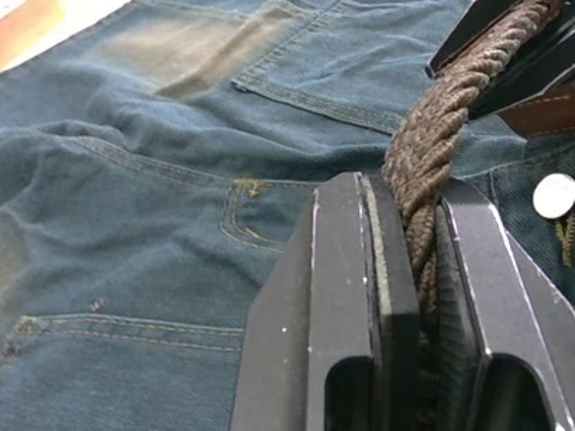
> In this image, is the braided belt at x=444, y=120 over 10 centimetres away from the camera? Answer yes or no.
no
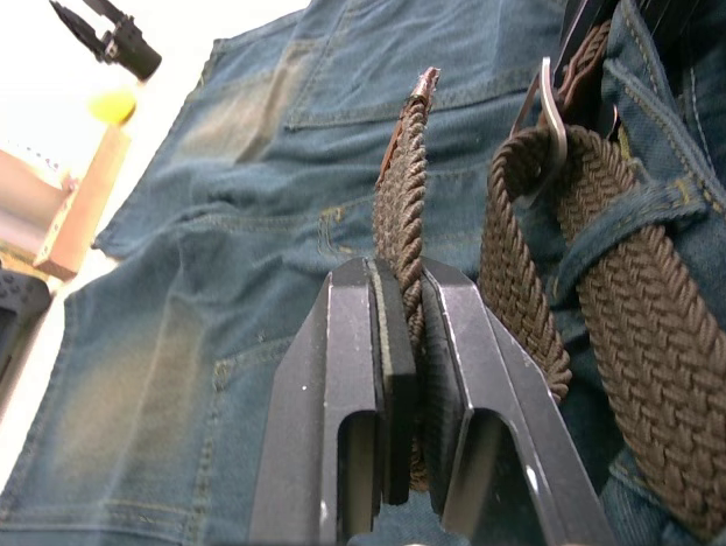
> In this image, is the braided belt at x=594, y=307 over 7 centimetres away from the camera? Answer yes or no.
yes
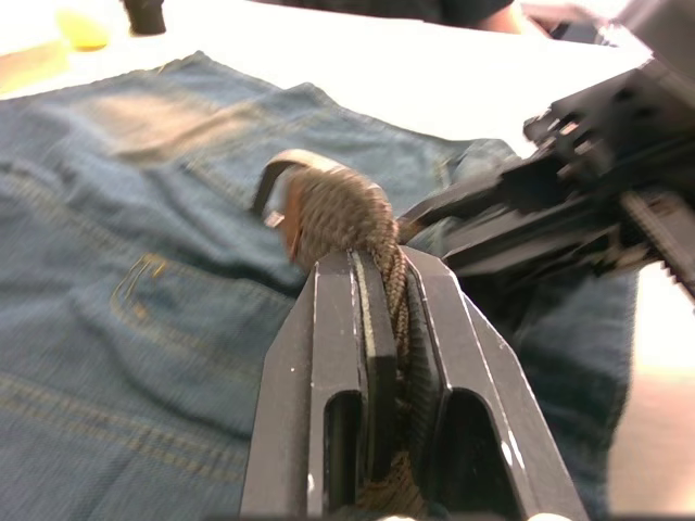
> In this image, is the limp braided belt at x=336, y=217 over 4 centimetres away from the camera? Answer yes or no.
yes
